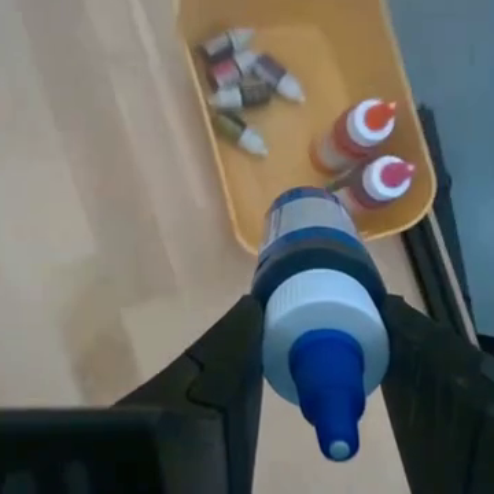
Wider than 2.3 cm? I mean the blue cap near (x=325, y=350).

No.

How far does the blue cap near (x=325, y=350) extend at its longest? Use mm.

24

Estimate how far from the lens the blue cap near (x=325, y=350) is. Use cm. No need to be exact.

9

